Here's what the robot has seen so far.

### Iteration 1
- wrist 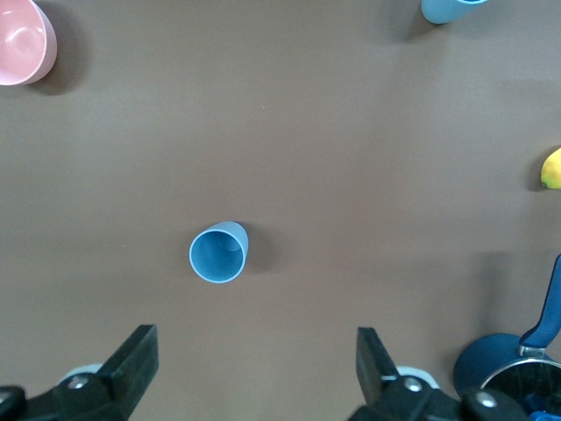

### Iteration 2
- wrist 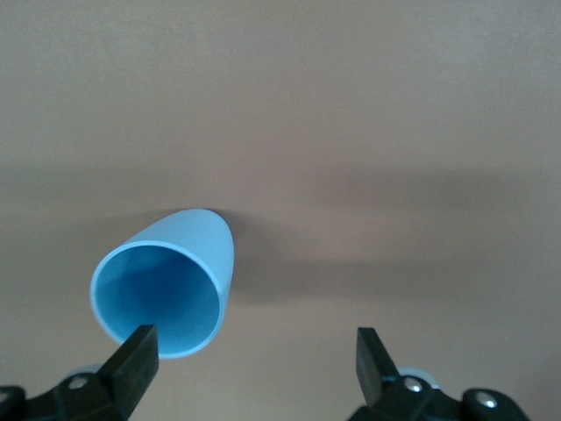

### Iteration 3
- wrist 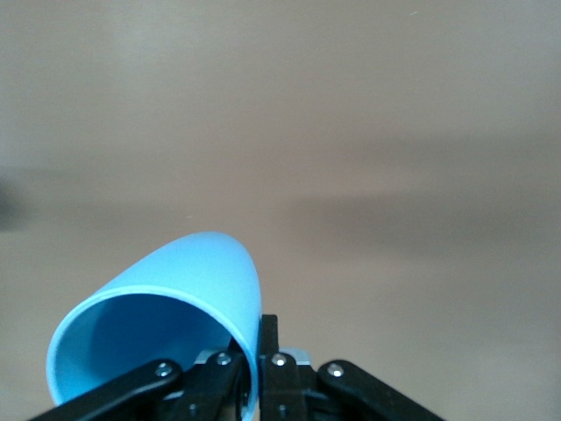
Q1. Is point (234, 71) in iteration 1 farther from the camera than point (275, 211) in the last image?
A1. yes

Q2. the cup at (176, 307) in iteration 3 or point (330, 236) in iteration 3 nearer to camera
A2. the cup at (176, 307) in iteration 3

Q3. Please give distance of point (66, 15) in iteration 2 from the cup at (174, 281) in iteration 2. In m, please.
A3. 0.212 m

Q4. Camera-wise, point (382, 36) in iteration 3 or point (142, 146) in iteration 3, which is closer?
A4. point (382, 36) in iteration 3

